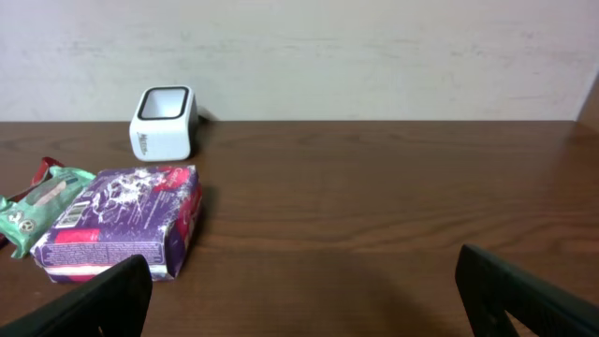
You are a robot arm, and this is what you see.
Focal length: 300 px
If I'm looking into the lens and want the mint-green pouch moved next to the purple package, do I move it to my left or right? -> Left
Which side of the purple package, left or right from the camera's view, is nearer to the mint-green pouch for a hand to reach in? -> Left
